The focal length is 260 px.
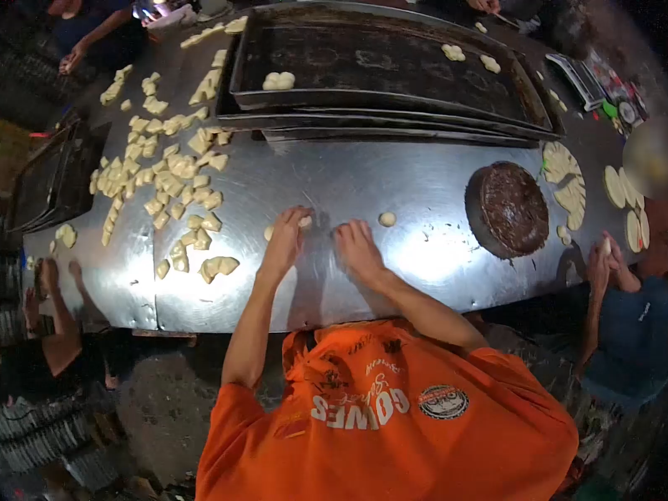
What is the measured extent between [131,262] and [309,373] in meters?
0.60

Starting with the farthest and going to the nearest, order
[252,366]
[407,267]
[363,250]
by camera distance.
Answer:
[407,267]
[363,250]
[252,366]

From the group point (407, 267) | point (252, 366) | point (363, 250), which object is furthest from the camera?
point (407, 267)

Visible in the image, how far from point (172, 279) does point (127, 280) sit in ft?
0.58

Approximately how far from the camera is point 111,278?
1.788ft

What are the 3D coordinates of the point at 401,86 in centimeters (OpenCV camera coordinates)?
(16.1, -37.9, 49.4)

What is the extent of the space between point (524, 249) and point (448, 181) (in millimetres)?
264

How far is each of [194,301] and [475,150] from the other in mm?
840

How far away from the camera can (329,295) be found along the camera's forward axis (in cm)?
55.4

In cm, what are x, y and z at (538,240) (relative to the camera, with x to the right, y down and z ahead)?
(54.2, -3.1, 52.0)

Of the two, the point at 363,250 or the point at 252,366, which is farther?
the point at 363,250

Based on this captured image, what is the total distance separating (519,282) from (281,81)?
2.508ft

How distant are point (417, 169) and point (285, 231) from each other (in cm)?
36.0

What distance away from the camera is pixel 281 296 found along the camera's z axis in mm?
576

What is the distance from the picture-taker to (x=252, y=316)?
41.4cm

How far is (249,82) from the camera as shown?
444 mm

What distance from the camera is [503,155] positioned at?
58.9cm

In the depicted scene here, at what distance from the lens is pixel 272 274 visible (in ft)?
1.45

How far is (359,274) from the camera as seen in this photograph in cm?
51.9

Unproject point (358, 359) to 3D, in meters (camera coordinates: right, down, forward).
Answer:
(0.039, 0.168, 0.372)

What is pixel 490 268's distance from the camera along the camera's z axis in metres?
0.56

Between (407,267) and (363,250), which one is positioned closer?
(363,250)
